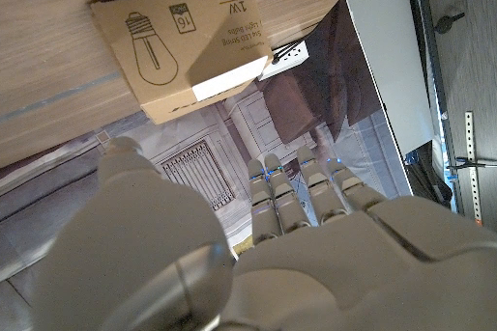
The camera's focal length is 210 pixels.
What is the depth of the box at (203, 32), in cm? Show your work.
Actual span ≈ 15.0 cm
Edges: (120, 63), (258, 13)
Apparent span = sqrt((258 - 120)^2 + (63 - 13)^2) = 147 px
Depth = focal length * actual span / apparent span = 210 * 15.0 / 147 = 21.4 cm
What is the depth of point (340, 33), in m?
0.65
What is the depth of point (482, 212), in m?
1.53
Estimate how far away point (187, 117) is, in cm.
61.0
